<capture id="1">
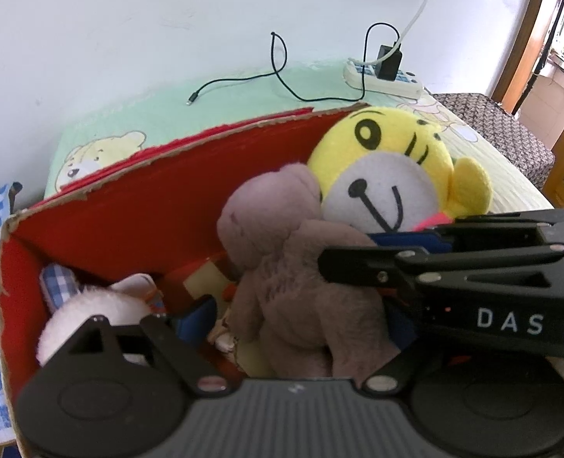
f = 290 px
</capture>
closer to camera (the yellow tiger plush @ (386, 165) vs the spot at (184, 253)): The yellow tiger plush @ (386, 165)
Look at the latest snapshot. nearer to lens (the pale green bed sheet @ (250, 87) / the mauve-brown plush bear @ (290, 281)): The mauve-brown plush bear
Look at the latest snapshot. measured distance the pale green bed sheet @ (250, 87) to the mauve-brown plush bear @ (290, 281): 46 centimeters
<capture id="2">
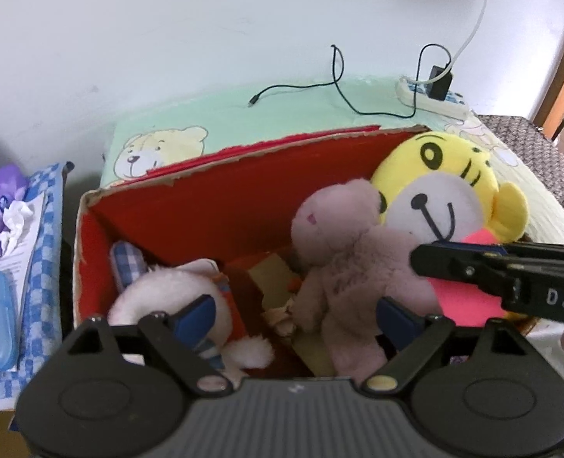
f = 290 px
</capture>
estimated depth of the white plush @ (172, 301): 15 centimeters
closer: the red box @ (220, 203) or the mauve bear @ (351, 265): The mauve bear
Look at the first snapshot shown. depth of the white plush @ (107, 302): 13 centimeters
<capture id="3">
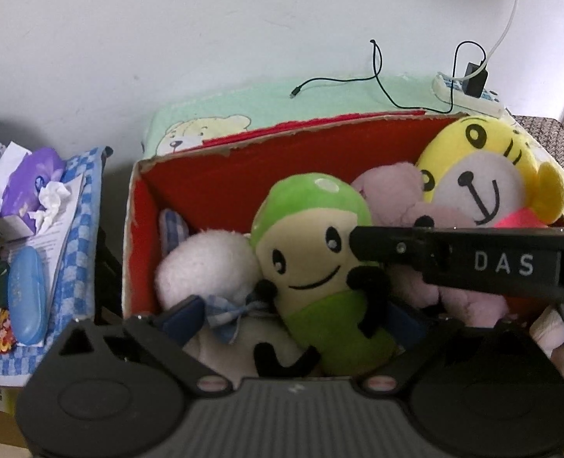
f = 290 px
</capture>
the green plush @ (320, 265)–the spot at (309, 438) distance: 10 centimeters
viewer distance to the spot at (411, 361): 7 centimeters
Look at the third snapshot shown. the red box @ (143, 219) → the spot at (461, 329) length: 18 centimeters
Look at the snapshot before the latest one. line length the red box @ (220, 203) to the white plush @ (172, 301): 9 centimeters
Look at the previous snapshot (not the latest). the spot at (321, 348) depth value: 20 centimeters
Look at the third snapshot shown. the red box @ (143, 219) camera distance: 17 centimeters
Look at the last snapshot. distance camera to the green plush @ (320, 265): 14 centimeters
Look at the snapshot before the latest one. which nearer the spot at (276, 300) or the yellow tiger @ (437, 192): The yellow tiger @ (437, 192)
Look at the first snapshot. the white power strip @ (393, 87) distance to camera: 51 centimeters
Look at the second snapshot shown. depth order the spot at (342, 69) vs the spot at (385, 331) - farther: The spot at (342, 69)
